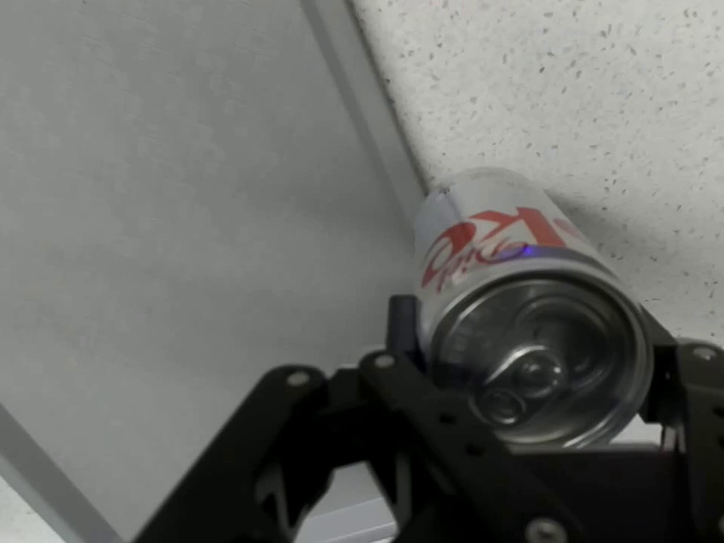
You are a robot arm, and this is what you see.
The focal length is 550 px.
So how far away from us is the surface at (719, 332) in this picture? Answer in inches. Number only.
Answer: 11.5
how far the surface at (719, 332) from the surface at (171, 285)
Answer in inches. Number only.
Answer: 11.9
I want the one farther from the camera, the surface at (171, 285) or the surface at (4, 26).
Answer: surface at (171, 285)
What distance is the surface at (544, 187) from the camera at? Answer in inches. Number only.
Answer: 10.5
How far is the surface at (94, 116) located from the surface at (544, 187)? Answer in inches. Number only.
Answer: 8.6
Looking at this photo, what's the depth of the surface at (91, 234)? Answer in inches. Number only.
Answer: 11.7
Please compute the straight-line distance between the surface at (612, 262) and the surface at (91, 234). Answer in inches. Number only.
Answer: 10.7
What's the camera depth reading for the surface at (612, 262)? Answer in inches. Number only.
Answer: 11.1
